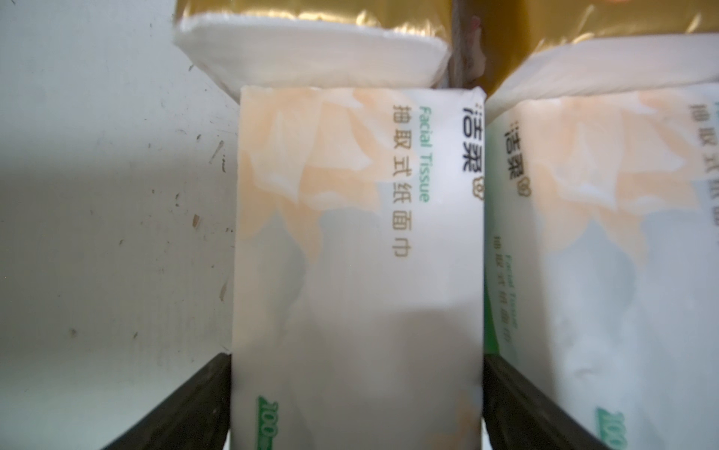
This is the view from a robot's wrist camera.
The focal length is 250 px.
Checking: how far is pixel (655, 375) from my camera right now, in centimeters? 8.0 centimeters
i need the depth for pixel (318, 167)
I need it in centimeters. 8.5 centimeters
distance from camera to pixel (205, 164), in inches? 5.4 inches
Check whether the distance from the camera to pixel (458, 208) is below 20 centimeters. yes
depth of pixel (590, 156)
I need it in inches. 3.4 inches
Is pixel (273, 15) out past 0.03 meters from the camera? yes
